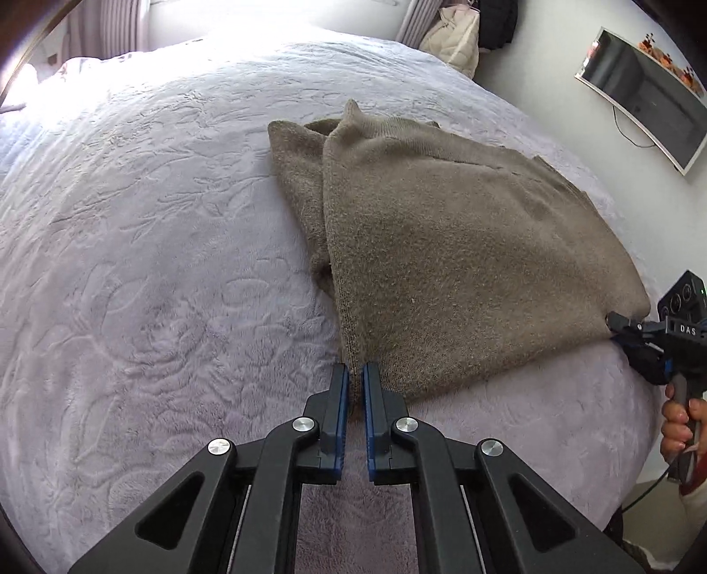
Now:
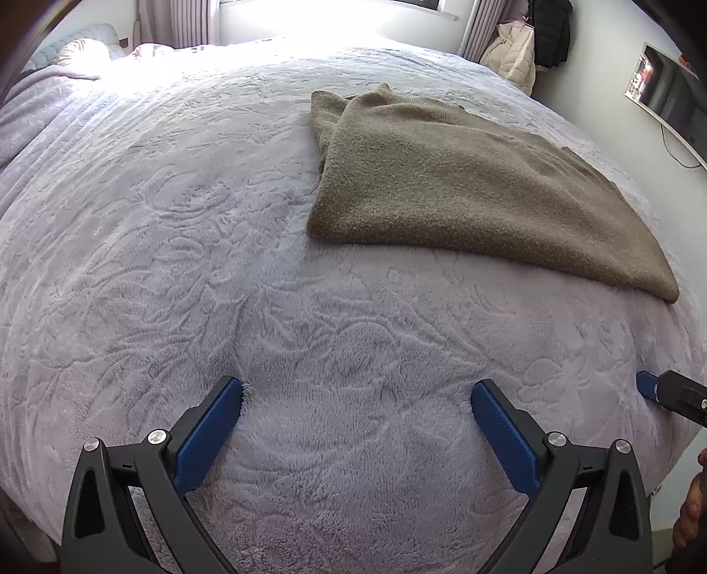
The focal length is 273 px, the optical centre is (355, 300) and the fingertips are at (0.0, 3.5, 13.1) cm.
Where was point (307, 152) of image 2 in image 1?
[285, 232]
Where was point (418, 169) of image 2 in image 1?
[436, 274]
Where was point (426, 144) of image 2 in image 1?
[435, 220]
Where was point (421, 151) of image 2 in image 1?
[434, 239]
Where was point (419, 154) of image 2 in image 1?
[433, 246]
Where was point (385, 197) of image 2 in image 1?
[409, 343]
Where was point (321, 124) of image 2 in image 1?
[295, 186]
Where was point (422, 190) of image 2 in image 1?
[446, 314]
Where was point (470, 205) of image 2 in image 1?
[496, 320]
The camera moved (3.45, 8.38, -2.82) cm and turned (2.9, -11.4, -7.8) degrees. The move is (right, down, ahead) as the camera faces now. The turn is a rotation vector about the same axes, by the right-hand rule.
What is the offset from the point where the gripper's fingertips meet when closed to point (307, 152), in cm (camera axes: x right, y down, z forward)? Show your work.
Same point in image 1: (285, 232)
Lens distortion: too large to triangulate
Depth ~ 19.5 cm
Right of the camera ~ -3.9 cm
Down from the camera ~ -12.0 cm
From the fingertips = (right, down, depth) - fingertips = (-3.9, -12.0, 19.5) - (0.0, 3.5, 13.1) = (-3.9, -15.5, 6.4) cm
Between the fingers? no
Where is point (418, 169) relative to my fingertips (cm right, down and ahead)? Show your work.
Same point in image 1: (436, 274)
Lens distortion: too large to triangulate
Depth ~ 16.6 cm
Right of the camera ~ 4.2 cm
Down from the camera ~ -8.9 cm
From the fingertips = (right, down, depth) - fingertips = (4.2, -8.9, 16.6) - (0.0, 3.5, 13.1) = (4.2, -12.4, 3.5) cm
Between the fingers? no
